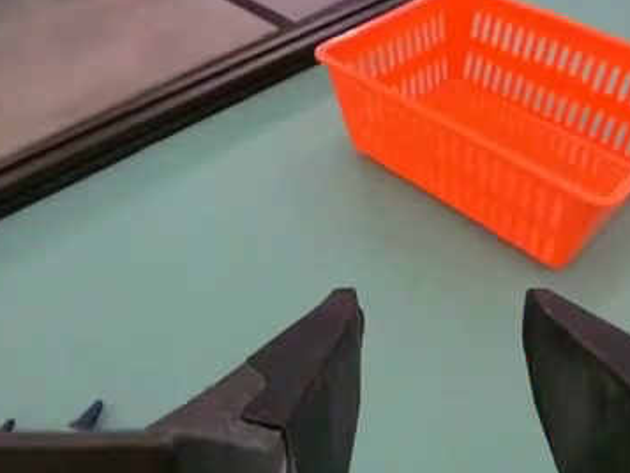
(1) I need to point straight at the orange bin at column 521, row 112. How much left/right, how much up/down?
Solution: 64 mm right, then 2 mm up
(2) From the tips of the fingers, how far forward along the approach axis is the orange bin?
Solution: approximately 230 mm
